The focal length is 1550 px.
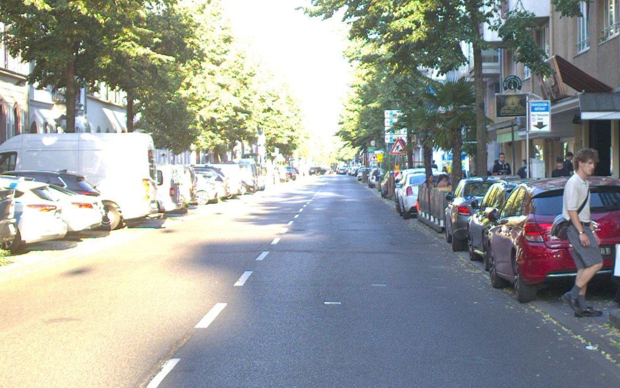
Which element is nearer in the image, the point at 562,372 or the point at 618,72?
the point at 562,372

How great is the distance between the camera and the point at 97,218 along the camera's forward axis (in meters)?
36.0

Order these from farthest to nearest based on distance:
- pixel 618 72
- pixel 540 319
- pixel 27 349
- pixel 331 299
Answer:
pixel 618 72 > pixel 331 299 > pixel 540 319 > pixel 27 349

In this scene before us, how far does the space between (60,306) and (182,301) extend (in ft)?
4.85

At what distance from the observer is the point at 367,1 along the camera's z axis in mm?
35474

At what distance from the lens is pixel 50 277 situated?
23738 millimetres

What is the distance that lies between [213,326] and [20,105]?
44.5m

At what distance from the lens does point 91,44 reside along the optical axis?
44.9 meters

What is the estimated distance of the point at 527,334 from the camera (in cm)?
1508

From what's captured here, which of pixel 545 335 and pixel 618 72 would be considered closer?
pixel 545 335

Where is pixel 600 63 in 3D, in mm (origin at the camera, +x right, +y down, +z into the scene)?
(8402, -3734, 44665)

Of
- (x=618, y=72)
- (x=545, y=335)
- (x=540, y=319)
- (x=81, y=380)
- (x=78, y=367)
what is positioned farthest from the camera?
(x=618, y=72)

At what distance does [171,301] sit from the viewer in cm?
1887

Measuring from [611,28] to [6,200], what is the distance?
20.8 metres

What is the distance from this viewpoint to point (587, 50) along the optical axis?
156 ft

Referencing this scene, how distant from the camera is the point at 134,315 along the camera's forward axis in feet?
55.7

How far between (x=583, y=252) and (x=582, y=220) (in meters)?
0.35

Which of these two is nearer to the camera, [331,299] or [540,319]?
[540,319]

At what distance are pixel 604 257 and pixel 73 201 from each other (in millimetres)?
16803

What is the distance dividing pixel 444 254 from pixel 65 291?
1037cm

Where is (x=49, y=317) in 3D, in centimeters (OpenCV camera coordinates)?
(-283, 134, 1694)

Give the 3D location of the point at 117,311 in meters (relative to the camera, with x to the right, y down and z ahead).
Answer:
(-2.18, 1.31, 17.57)

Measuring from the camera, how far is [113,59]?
4251 cm
